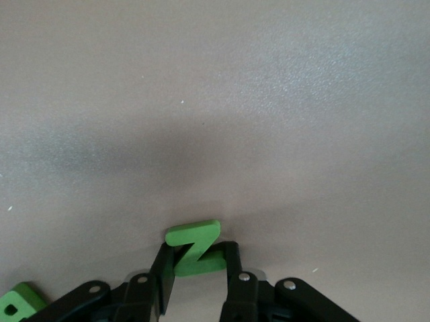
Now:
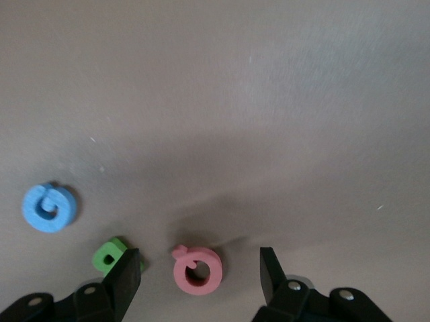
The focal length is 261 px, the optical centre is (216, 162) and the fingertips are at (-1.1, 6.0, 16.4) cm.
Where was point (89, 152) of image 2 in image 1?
out of view
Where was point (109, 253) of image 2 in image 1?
[12, 303]
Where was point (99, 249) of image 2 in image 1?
[1, 299]
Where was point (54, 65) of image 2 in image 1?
out of view
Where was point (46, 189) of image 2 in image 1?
out of view
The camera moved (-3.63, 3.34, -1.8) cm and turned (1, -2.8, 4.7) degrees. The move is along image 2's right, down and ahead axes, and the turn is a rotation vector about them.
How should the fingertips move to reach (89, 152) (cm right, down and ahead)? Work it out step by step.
In image 1: out of view, so can't triangulate
Estimated depth ≈ 17.2 cm
Right of the camera = (x − centre x) × depth ÷ focal length = (89 − 216) × 17.2 ÷ 261 = -8.4 cm
Down from the camera = (y − centre y) × depth ÷ focal length = (152 − 162) × 17.2 ÷ 261 = -0.7 cm
Offset = (right, down, depth) − fingertips = (-8.4, -0.7, 17.2) − (-1.1, 6.0, 16.4) = (-7.3, -6.7, 0.8) cm
Between the fingers? no
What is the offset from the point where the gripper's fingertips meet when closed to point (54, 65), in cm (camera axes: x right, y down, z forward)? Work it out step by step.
In image 1: out of view, so can't triangulate
Estimated depth ≈ 16.4 cm
Right of the camera ≈ -10.4 cm
Down from the camera ≈ -6.2 cm
Offset = (right, down, depth) − fingertips = (-10.4, -6.2, 16.4) − (-1.1, 6.0, 16.4) = (-9.3, -12.2, 0.0) cm
Between the fingers? no
